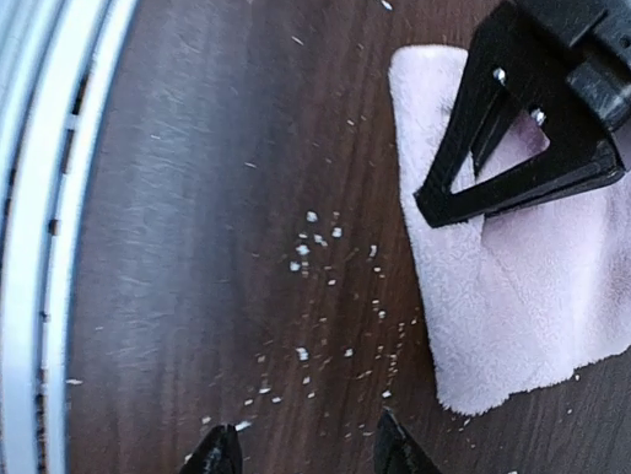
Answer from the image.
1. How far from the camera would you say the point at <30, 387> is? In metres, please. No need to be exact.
roughly 0.17 metres
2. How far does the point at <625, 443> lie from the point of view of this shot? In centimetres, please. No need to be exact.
roughly 21 centimetres
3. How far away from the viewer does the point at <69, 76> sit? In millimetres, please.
roughly 171 millimetres
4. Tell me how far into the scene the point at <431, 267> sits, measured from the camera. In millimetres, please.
roughly 176 millimetres
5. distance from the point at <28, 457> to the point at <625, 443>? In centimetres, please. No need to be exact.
roughly 37 centimetres
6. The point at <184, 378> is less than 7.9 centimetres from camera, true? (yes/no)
no
